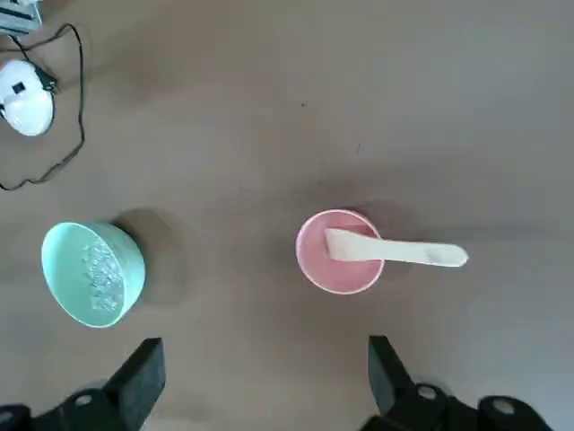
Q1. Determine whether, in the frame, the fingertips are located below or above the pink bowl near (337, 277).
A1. In the frame, the fingertips are below the pink bowl near (337, 277).

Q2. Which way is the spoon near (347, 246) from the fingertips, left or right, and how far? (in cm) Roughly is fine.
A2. That's 9 cm right.

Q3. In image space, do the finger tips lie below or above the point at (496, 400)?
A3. The finger tips appear above the point at (496, 400) in the image.

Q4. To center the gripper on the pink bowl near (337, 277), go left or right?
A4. The answer is right.

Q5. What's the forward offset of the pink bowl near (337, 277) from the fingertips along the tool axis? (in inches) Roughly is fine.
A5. Around 13 in forward.

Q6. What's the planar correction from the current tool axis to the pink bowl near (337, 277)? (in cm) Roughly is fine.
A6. Go 8 cm right and 7 cm down.

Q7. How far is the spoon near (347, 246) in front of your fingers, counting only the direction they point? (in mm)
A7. Something like 329 mm.

